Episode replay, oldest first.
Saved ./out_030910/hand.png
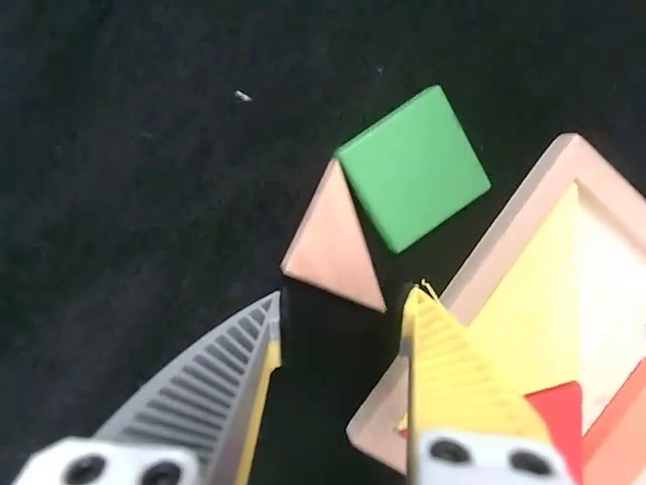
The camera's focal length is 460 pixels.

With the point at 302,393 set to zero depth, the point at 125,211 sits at -2.1 cm.
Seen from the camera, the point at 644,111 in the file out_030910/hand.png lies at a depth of 15.8 cm.
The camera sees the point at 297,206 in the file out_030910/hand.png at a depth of 14.0 cm.
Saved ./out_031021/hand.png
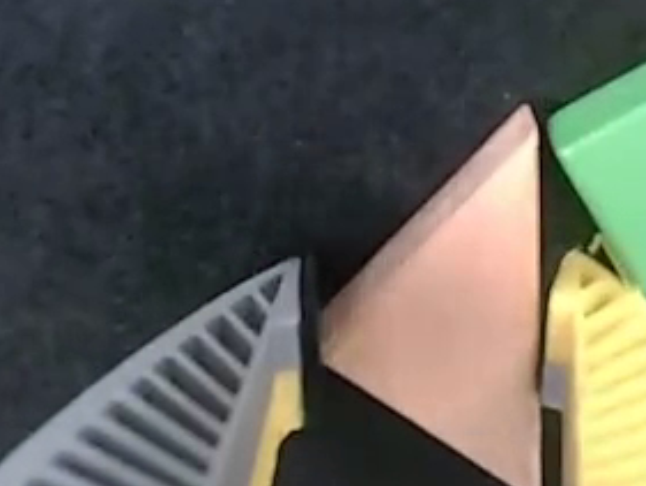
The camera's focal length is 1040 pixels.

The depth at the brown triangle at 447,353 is 11.8 cm.
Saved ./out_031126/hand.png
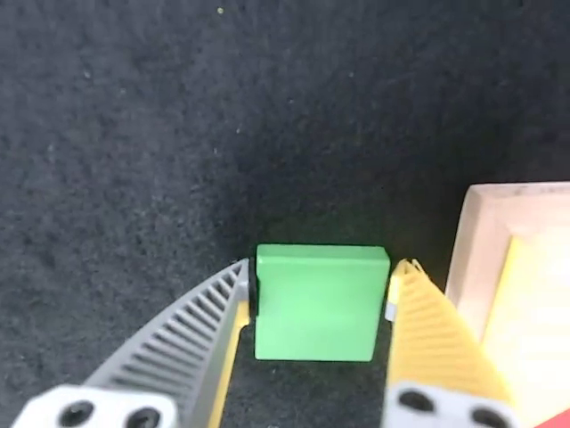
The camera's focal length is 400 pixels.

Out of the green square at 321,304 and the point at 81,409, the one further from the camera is the green square at 321,304.
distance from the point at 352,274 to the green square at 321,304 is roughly 1.2 cm
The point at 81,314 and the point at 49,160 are 4.6 cm apart.
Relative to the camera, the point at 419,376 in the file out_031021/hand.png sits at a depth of 11.9 cm.
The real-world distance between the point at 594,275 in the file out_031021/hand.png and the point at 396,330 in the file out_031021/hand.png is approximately 2.3 cm.
